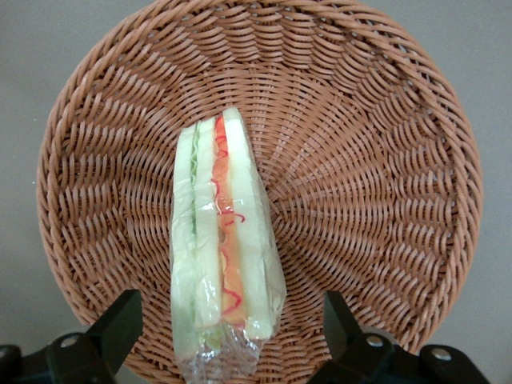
three-part fingertip move to the round reddish-brown wicker basket @ <384, 159>: 10.9cm right, 6.7cm up, 8.4cm forward
sideways and up-down end effector shift to the sandwich @ <223, 256>: 0.5cm left, 2.4cm up
